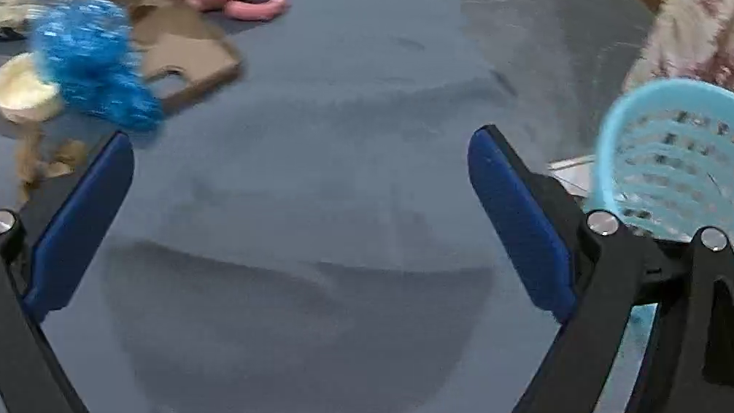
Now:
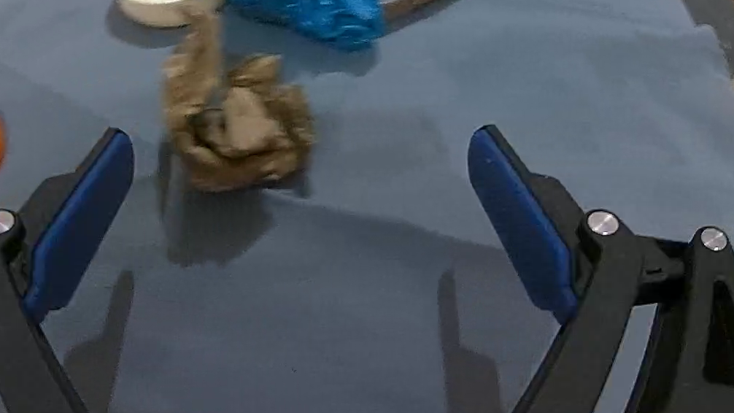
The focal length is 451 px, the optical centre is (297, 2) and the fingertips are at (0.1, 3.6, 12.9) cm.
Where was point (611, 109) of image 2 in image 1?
[348, 160]
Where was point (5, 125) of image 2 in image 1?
out of view
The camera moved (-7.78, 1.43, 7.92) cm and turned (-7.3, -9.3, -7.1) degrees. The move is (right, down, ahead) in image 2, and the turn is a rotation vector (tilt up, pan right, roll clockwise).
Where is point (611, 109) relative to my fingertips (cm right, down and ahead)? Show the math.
Match in image 1: (348, 160)
Lens distortion: too large to triangulate
Depth: about 15.5 cm
Right of the camera: about 13.5 cm
Down from the camera: about 4.6 cm
Offset = (right, down, depth) - fingertips = (13.5, 4.6, 15.5) - (0.1, 3.6, 12.9) = (13.4, 1.0, 2.6) cm
Would the fingertips close on that exact spot? no
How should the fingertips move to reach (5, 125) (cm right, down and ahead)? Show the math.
Match in image 1: out of view, so can't triangulate
Depth: about 15.2 cm
Right of the camera: about -12.1 cm
Down from the camera: about 5.1 cm
Offset = (right, down, depth) - fingertips = (-12.1, 5.1, 15.2) - (0.1, 3.6, 12.9) = (-12.2, 1.5, 2.3) cm
Would the fingertips close on that exact spot? no
